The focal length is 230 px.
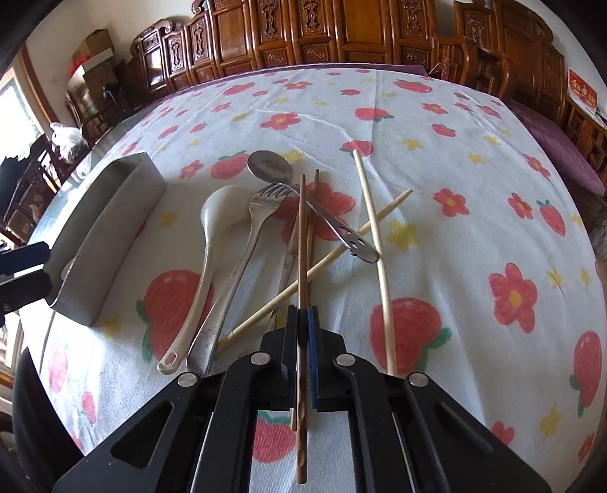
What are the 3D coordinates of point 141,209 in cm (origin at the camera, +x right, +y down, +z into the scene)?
(-18.0, -5.2, 21.4)

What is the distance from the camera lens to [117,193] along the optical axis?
6.92 inches

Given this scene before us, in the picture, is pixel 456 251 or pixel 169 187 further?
pixel 169 187

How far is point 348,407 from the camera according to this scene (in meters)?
0.07

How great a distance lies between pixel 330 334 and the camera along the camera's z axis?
3.92 inches

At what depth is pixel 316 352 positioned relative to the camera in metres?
0.09

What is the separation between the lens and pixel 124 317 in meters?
0.16

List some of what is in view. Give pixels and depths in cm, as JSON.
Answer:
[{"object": "metal spoon", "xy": [269, 167], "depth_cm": 21.3}, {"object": "metal fork", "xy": [243, 258], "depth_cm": 16.7}, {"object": "brown chopstick", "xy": [302, 235], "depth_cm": 15.4}]

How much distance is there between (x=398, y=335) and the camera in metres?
0.13

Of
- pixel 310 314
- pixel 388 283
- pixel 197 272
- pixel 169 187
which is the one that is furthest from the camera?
pixel 169 187

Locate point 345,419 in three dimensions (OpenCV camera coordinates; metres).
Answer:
(0.025, 0.092, 0.106)

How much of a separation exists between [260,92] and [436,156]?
1.192 ft

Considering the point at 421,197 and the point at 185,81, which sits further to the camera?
the point at 185,81

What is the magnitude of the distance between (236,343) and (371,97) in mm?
381

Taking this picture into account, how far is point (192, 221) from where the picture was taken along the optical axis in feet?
0.67

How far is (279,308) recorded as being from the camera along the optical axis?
14.8cm

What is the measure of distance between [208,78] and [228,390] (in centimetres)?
159.8

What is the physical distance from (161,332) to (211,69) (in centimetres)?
151.5
